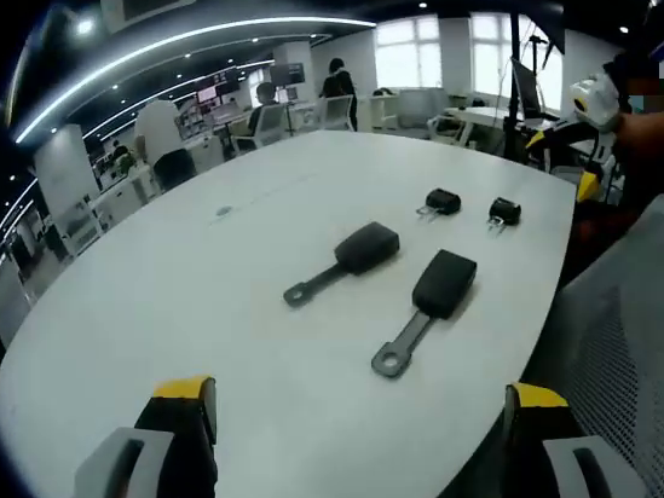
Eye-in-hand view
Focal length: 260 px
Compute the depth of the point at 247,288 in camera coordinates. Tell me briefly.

0.307 m, roughly.

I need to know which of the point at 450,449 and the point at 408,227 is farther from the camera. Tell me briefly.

Looks like the point at 408,227.

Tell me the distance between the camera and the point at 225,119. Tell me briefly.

Roughly 2.912 m.

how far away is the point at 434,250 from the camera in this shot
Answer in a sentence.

It's about 0.310 m away.

